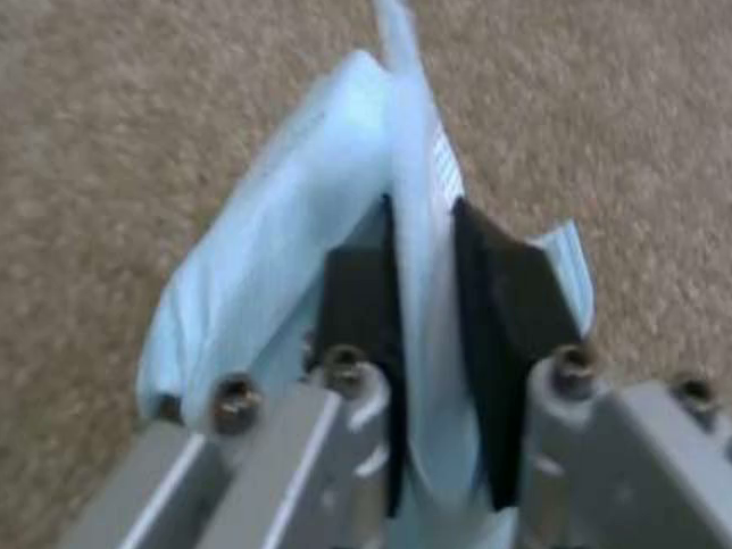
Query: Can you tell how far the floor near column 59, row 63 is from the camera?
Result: 16 centimetres
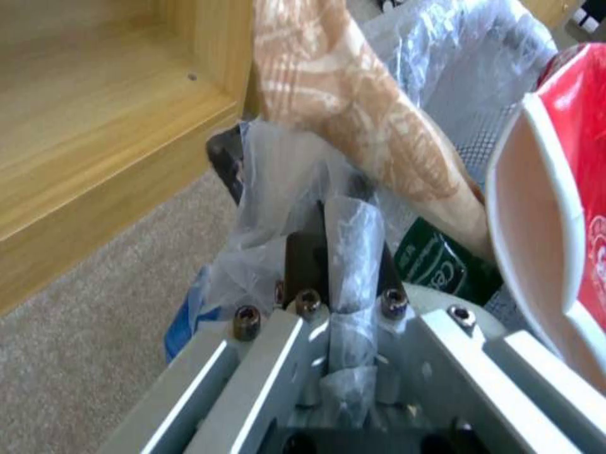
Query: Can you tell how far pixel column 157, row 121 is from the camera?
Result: 41 centimetres
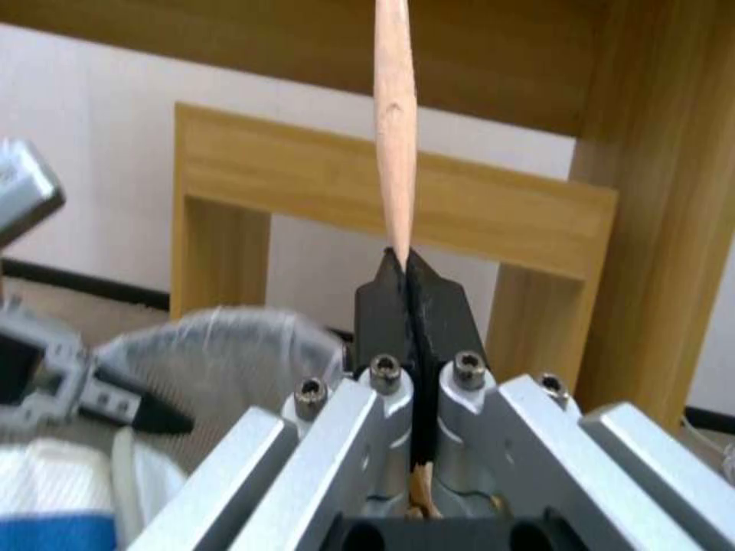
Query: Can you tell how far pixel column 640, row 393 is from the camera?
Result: 51 centimetres
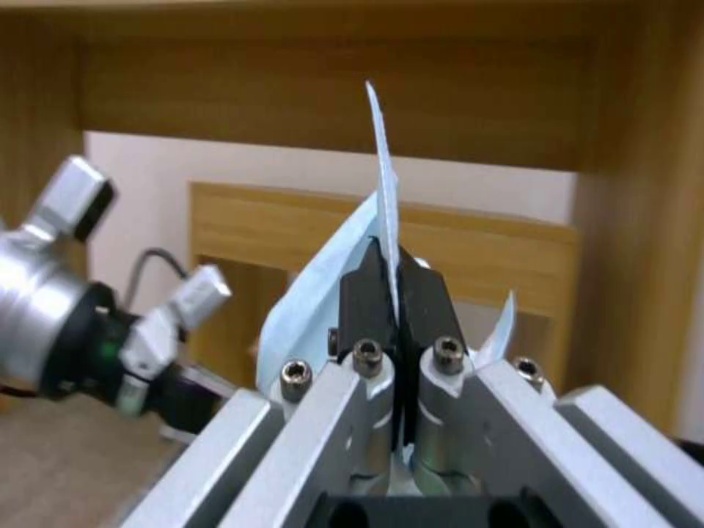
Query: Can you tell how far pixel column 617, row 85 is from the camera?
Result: 58 centimetres
